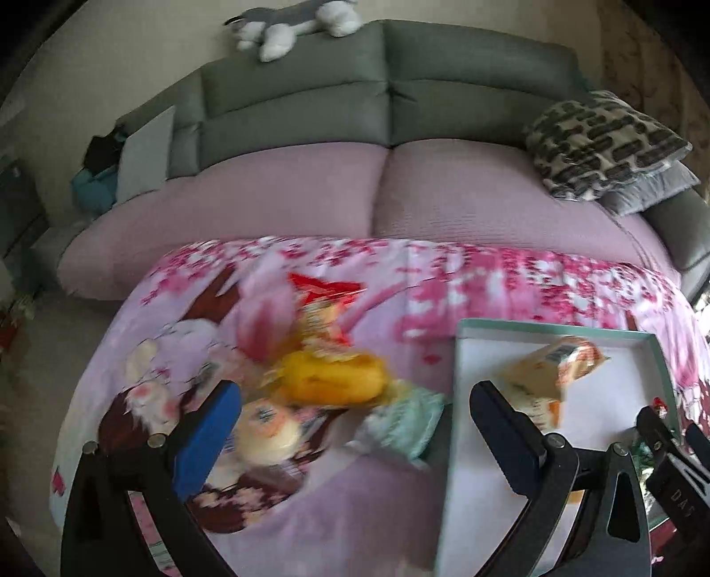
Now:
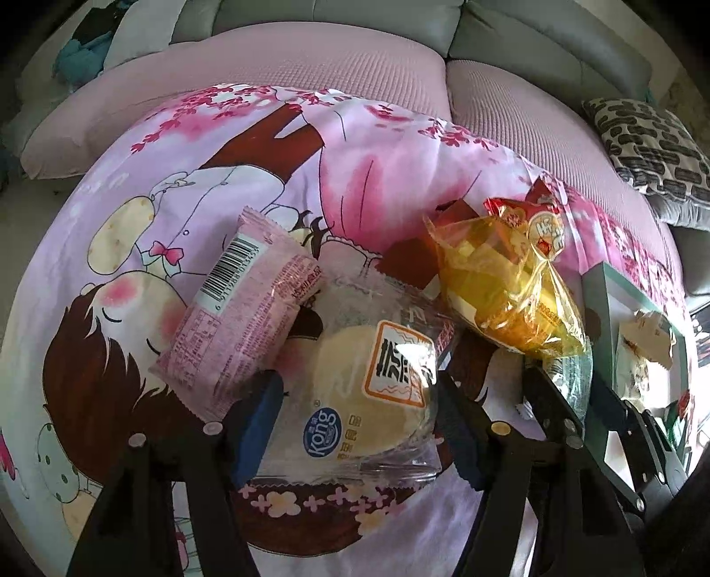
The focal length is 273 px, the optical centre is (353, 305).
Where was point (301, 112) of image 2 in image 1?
[234, 270]
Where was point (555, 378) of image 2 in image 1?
[365, 433]
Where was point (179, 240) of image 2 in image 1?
[169, 365]
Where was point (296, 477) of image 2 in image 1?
[217, 484]
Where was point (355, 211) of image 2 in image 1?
[252, 342]
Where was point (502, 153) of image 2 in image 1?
[388, 249]
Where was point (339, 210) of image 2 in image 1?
[245, 342]
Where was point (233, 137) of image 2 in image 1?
[196, 297]
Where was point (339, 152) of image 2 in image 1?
[250, 300]
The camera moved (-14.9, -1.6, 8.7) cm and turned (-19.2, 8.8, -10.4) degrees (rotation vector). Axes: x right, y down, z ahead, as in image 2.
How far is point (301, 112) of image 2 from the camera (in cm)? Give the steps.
In image 1: (234, 270)
Lens distortion: too large to triangulate
Depth by eye ≈ 20.7 cm
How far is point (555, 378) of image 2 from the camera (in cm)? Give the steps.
In image 1: (365, 433)
Lens distortion: too large to triangulate
Depth by eye ≈ 12.1 cm
